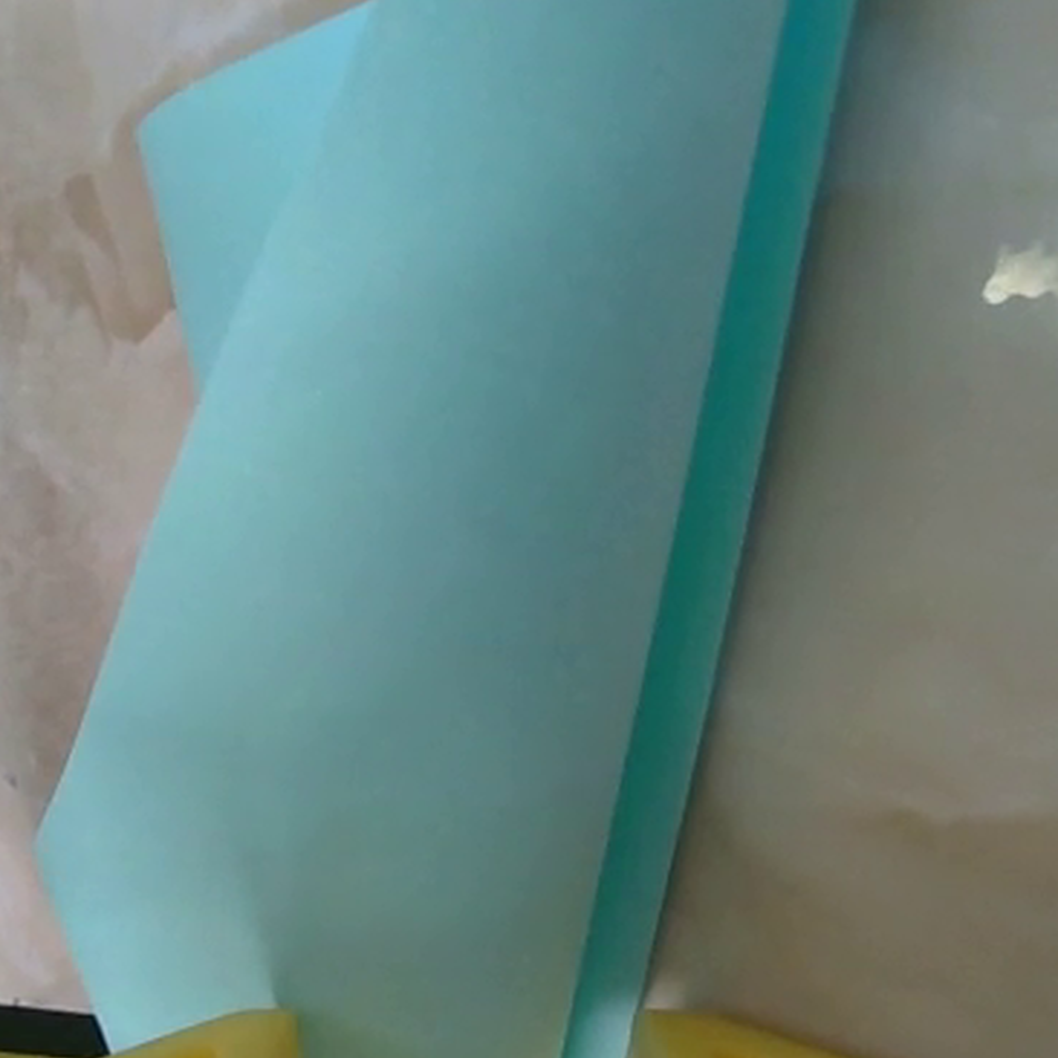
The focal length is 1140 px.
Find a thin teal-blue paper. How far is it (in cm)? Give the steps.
Position in the image: (333, 807)
Edges: (154, 529), (716, 652)
Apparent size = √((716 - 154)² + (652 - 529)²) = 575 px
Actual size ≈ 4.2 cm
Depth = focal length × actual size / apparent size = 1140 × 4.2 / 575 = 8.3 cm
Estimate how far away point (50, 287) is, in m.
0.153
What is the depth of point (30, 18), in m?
0.141
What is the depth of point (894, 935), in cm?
7.5
